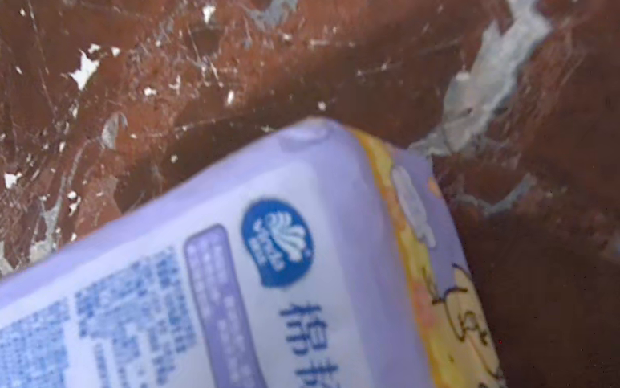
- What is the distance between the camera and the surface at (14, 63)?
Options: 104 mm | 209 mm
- 209 mm
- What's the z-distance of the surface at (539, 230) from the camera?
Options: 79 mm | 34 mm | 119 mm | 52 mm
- 119 mm
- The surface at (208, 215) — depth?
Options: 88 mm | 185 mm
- 88 mm
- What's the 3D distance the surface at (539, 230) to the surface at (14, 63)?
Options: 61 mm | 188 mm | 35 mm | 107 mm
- 188 mm
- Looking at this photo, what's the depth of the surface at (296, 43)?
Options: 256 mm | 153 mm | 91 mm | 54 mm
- 153 mm
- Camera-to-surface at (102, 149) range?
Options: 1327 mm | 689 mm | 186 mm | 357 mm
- 186 mm
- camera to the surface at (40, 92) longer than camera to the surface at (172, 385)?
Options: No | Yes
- Yes
